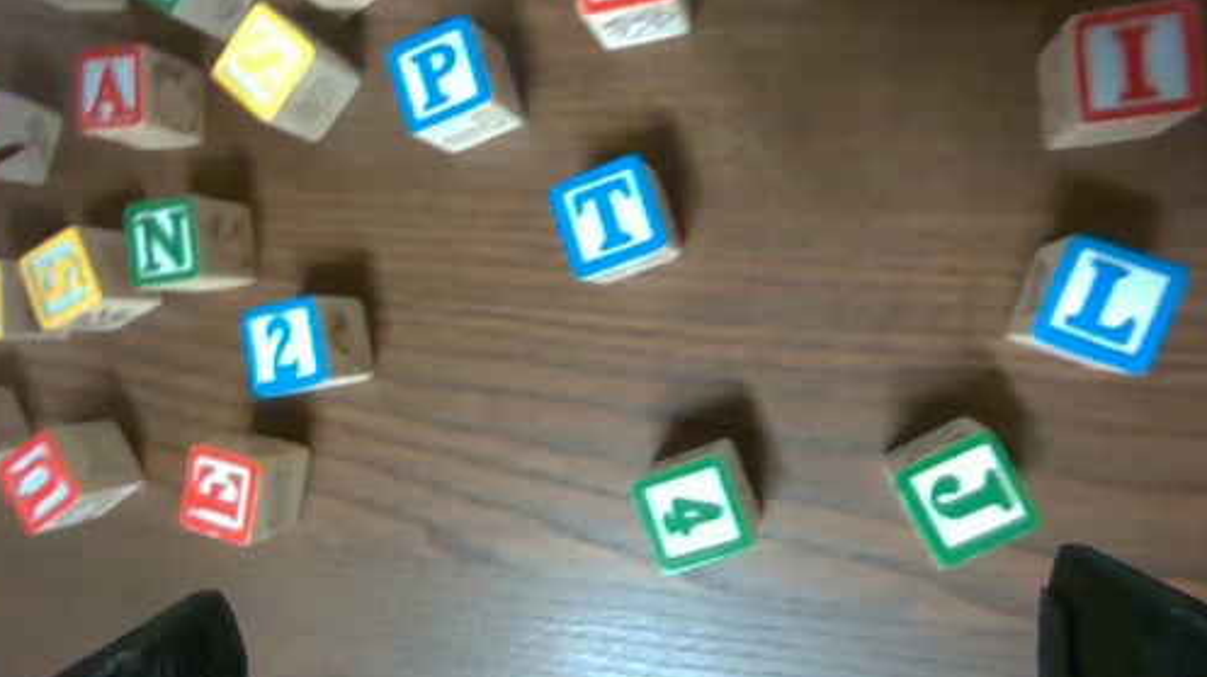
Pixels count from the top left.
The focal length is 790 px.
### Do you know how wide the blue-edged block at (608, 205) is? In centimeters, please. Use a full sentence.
The width of the blue-edged block at (608, 205) is 3.2cm.

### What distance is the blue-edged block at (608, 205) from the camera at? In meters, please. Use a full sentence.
From the lens, the blue-edged block at (608, 205) is about 0.238m away.

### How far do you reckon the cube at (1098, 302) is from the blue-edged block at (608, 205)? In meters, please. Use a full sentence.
Going straight from the cube at (1098, 302) to the blue-edged block at (608, 205) covers 0.137m.

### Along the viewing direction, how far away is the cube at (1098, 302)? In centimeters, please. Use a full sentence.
Relative to the camera, the cube at (1098, 302) sits at a depth of 20.7cm.

